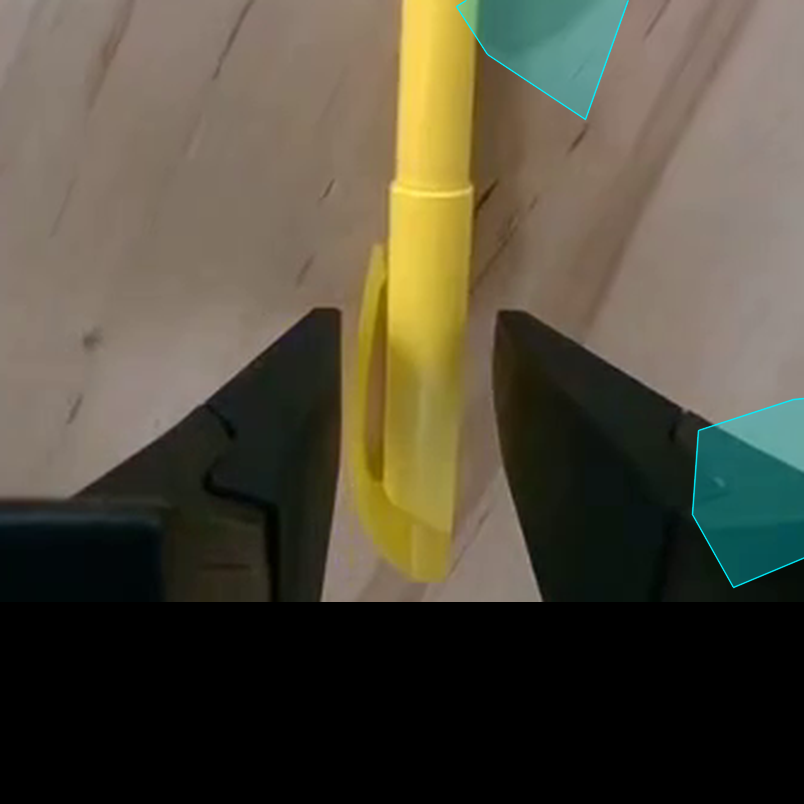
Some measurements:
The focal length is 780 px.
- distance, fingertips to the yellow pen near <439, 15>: 1.8 inches
